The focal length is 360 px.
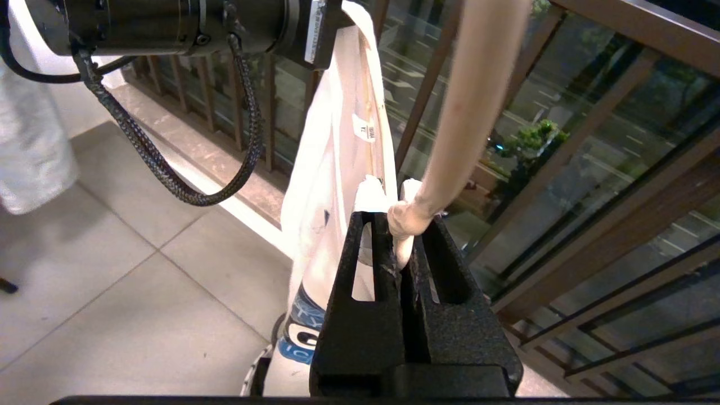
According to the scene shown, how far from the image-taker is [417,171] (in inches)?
33.25
